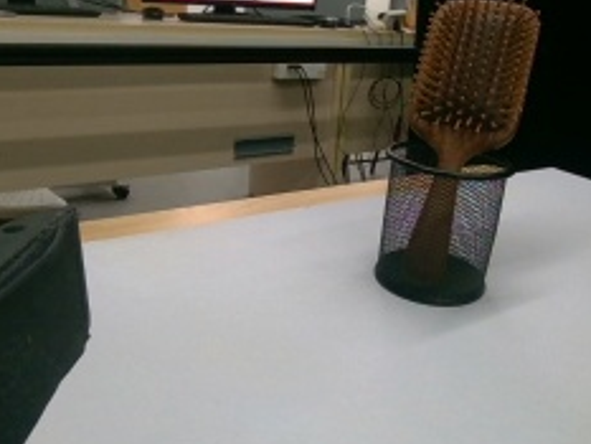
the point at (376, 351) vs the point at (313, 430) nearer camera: the point at (313, 430)
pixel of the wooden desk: (128, 117)
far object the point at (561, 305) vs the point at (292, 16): the point at (292, 16)
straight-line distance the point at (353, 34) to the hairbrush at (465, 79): 4 feet
